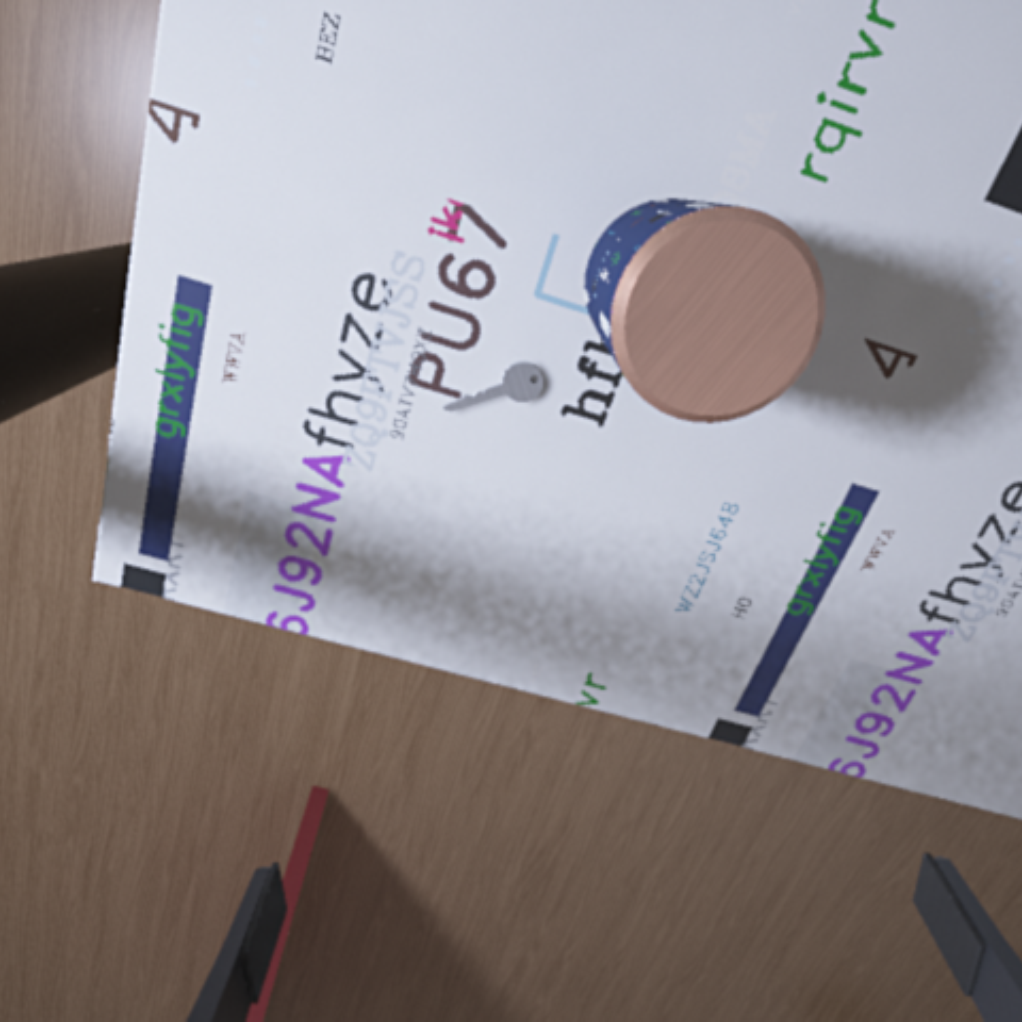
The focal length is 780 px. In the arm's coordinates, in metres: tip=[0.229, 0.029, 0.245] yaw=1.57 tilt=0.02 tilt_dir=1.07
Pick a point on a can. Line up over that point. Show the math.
Can: pixel (705, 305)
Going straight down, the gripper lands at: (535, 402)
Error right in the image ≈ 0.055 m
Error up in the image ≈ 0.062 m
Image right, in the arm's axes = (cos(yaw), sin(yaw)) = (cos(1.57), sin(1.57)) = (0.001, 1.000)
Image up, in the arm's axes = (-sin(yaw), cos(yaw)) = (-1.000, 0.001)
Move = error right × image right + error up × image up = 0.055 × (0.001, 1.000) + 0.062 × (-1.000, 0.001) = (-0.062, 0.055) m
Target = tip + move = (0.229, 0.029) + (-0.062, 0.055) = (0.167, 0.084) m
Length of the move = √((-0.062)² + 0.055²) = 0.083 m
Lined up already (within 0.02 m)? 0.083 ≥ 0.02, so no
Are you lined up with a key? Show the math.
Key: pixel (509, 386)
Going straight down, the gripper lands at: (535, 402)
Error right in the image ≈ -0.012 m
Error up in the image ≈ 0.009 m
Image right, in the arm's axes = (cos(yaw), sin(yaw)) = (cos(1.57), sin(1.57)) = (0.001, 1.000)
Image up, in the arm's axes = (-sin(yaw), cos(yaw)) = (-1.000, 0.001)
Move = error right × image right + error up × image up = -0.012 × (0.001, 1.000) + 0.009 × (-1.000, 0.001) = (-0.009, -0.012) m
Target = tip + move = (0.229, 0.029) + (-0.009, -0.012) = (0.220, 0.017) m
Length of the move = √((-0.009)² + (-0.012)²) = 0.015 m
Lined up (within 0.02 m)? 0.015 < 0.02, so yes
